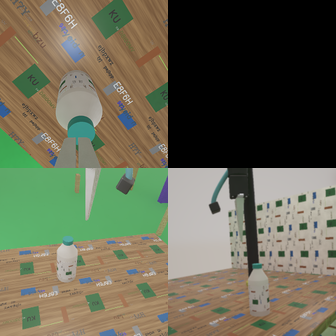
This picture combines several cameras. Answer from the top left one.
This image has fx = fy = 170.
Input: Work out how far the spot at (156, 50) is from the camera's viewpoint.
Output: 321 millimeters.
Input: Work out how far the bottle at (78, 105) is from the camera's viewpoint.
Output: 207 millimeters.
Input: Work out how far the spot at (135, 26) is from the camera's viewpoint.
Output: 304 millimeters.
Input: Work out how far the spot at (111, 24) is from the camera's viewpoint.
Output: 300 millimeters.
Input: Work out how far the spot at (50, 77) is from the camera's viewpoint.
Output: 322 millimeters.
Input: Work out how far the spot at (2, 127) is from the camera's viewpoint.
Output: 349 millimeters.
